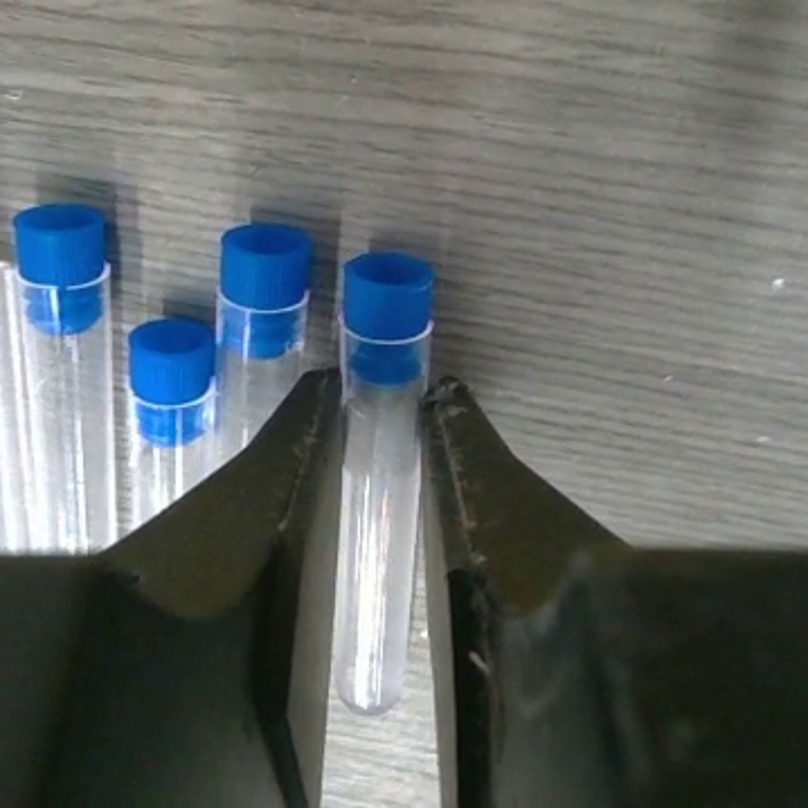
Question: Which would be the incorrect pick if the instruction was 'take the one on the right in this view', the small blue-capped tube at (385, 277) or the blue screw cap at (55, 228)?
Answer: the blue screw cap

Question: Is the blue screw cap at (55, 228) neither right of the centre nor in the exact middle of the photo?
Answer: yes

